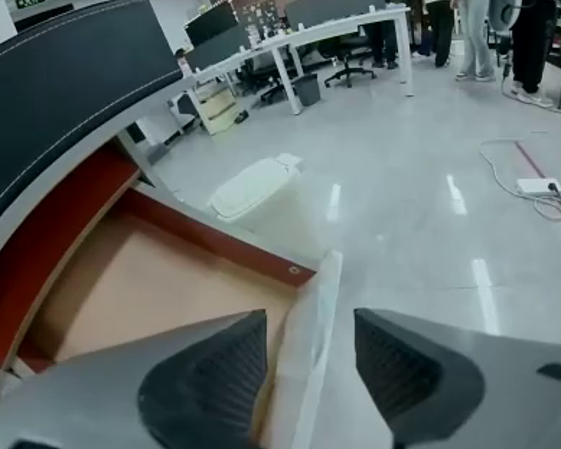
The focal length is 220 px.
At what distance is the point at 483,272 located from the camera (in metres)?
0.54

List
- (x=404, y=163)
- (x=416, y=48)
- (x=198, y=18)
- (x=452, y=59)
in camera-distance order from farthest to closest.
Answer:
(x=416, y=48) → (x=452, y=59) → (x=198, y=18) → (x=404, y=163)

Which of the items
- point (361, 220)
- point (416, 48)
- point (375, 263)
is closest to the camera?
point (375, 263)

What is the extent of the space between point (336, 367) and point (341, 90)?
278.7 cm

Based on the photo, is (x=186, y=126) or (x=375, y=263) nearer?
(x=375, y=263)

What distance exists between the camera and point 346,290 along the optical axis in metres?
0.74

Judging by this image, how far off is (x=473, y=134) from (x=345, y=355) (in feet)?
4.61

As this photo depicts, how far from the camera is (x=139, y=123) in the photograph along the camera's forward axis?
3.00 meters

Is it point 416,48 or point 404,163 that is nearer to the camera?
point 404,163

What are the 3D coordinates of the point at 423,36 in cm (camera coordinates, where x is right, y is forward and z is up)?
(218.8, 221.6, 295.7)

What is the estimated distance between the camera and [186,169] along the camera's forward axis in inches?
90.92

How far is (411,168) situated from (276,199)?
33.65 inches

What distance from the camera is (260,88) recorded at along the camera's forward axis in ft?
13.37

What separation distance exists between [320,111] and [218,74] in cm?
124.5

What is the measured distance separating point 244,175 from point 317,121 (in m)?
1.50

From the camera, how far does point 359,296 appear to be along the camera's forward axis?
0.71 metres

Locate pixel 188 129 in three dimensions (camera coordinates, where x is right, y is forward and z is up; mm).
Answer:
(-1826, 3850, 1797)

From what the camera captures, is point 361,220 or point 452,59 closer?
point 361,220

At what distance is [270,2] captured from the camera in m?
1.52

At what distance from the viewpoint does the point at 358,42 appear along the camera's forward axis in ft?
6.61

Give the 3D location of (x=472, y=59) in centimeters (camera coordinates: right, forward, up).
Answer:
(188.7, 128.7, 163.0)

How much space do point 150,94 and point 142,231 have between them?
0.14 meters

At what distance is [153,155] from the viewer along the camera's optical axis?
3.07m
